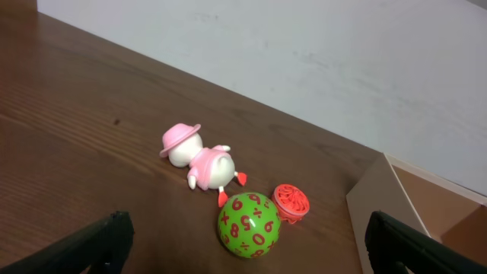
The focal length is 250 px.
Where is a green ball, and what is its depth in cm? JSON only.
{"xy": [249, 221], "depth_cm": 23.4}
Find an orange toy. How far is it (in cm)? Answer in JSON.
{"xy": [290, 199], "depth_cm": 33.2}
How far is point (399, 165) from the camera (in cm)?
38.5
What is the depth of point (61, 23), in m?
0.580
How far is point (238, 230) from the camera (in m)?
0.234
